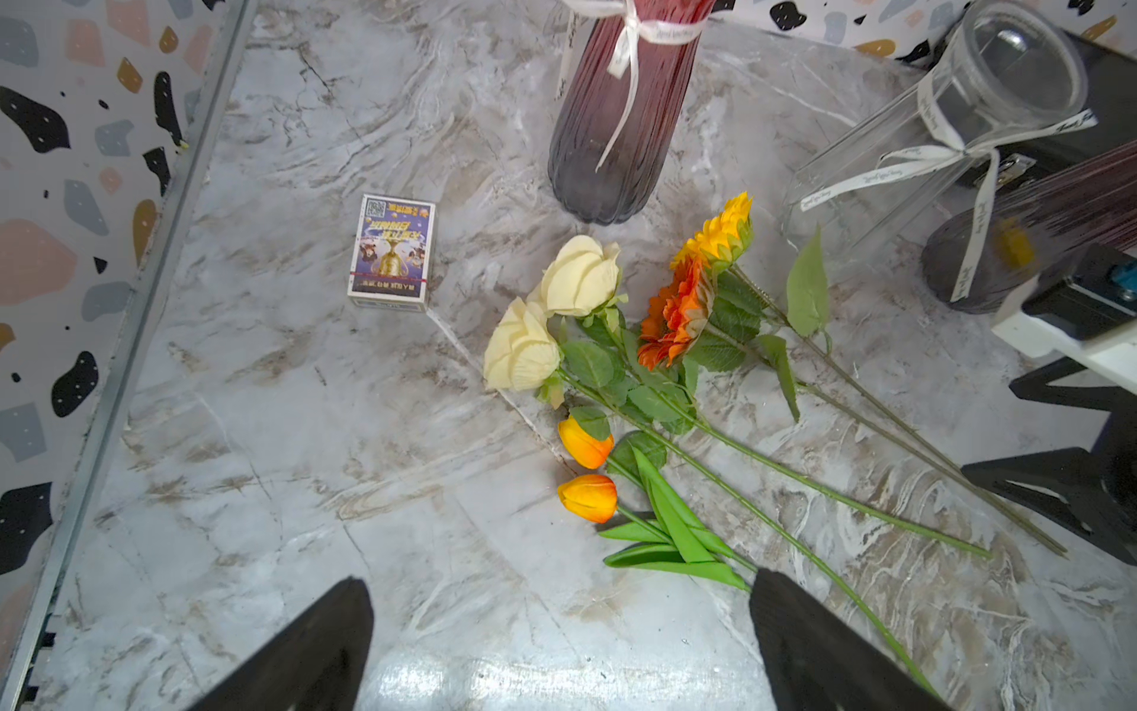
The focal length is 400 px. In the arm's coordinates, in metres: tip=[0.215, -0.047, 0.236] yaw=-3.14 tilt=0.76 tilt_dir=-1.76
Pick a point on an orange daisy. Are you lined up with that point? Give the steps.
Orange daisy: pixel (677, 314)
Going straight down, the gripper lands at: (510, 523)
Gap right in the image ≈ 0.120 m
Gap up in the image ≈ 0.145 m
Image right, in the arm's axes = (cos(yaw), sin(yaw)) = (cos(-3.14), sin(-3.14)) = (-1.000, -0.002)
Image up, in the arm's axes = (-sin(yaw), cos(yaw)) = (0.002, -1.000)
Move = gap right * image right + gap up * image up = 0.120 * (-1.000, -0.002) + 0.145 * (0.002, -1.000) = (-0.120, -0.145) m
New position = tip + move = (0.215, -0.047) + (-0.120, -0.145) = (0.095, -0.192) m
Distance to move = sqrt((-0.120)^2 + (-0.145)^2) = 0.188 m
Lined up (within 0.02 m)? 0.188 >= 0.02, so no
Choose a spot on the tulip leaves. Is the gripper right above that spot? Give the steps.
Tulip leaves: pixel (671, 522)
Going straight down, the gripper lands at: (510, 523)
Gap right in the image ≈ 0.123 m
Gap up in the image ≈ 0.000 m
Image right, in the arm's axes = (cos(yaw), sin(yaw)) = (cos(-3.14), sin(-3.14)) = (-1.000, -0.002)
Image up, in the arm's axes = (-sin(yaw), cos(yaw)) = (0.002, -1.000)
Move = gap right * image right + gap up * image up = 0.123 * (-1.000, -0.002) + 0.000 * (0.002, -1.000) = (-0.123, 0.000) m
New position = tip + move = (0.215, -0.047) + (-0.123, 0.000) = (0.092, -0.047) m
Distance to move = sqrt((-0.123)^2 + 0.000^2) = 0.123 m
Lined up (within 0.02 m)? 0.123 >= 0.02, so no
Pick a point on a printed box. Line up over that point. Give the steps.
Printed box: pixel (391, 253)
Going straight down, the gripper lands at: (510, 523)
Gap right in the image ≈ -0.106 m
Gap up in the image ≈ 0.201 m
Image right, in the arm's axes = (cos(yaw), sin(yaw)) = (cos(-3.14), sin(-3.14)) = (-1.000, -0.002)
Image up, in the arm's axes = (-sin(yaw), cos(yaw)) = (0.002, -1.000)
Move = gap right * image right + gap up * image up = -0.106 * (-1.000, -0.002) + 0.201 * (0.002, -1.000) = (0.106, -0.201) m
New position = tip + move = (0.215, -0.047) + (0.106, -0.201) = (0.321, -0.248) m
Distance to move = sqrt(0.106^2 + (-0.201)^2) = 0.227 m
Lined up to begin with (within 0.02 m)? 0.227 >= 0.02, so no
